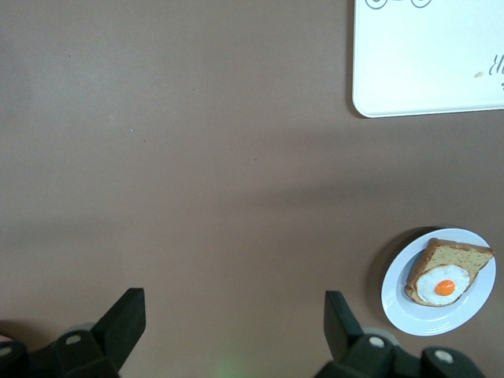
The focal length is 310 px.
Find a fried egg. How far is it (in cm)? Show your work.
Position in the image: (439, 287)
Edges: (418, 293), (469, 276)
Size in the image = sqrt((469 - 418)^2 + (293 - 276)^2) = 54 px
Actual size ≈ 9.2 cm
Depth = focal length * actual size / size in the image = 310 * 9.2 / 54 = 52.8 cm
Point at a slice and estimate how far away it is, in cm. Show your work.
Position in the image: (446, 253)
Edges: (418, 303), (465, 243)
Size in the image = sqrt((465 - 418)^2 + (303 - 243)^2) = 76 px
Actual size ≈ 13.5 cm
Depth = focal length * actual size / size in the image = 310 * 13.5 / 76 = 55.1 cm
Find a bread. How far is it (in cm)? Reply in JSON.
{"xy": [471, 257], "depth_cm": 52.4}
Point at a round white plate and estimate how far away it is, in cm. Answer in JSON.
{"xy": [415, 319], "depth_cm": 57.1}
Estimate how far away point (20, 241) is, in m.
0.476
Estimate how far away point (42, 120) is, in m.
0.435
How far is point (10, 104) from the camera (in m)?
0.425
